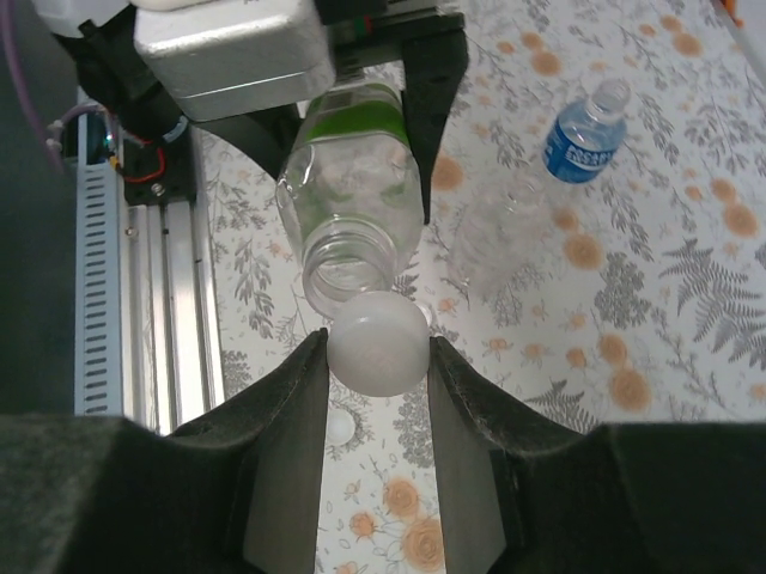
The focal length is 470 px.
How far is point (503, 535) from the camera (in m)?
0.062
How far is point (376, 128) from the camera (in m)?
0.183
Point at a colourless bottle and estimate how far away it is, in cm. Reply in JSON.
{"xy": [502, 244], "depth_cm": 38.2}
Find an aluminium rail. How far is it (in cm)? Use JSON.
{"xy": [133, 300], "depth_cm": 45.0}
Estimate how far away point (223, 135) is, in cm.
18.2
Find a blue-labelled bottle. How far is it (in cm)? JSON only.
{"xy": [583, 134], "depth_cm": 39.9}
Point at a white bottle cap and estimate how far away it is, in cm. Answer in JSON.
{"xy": [380, 344], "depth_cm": 13.7}
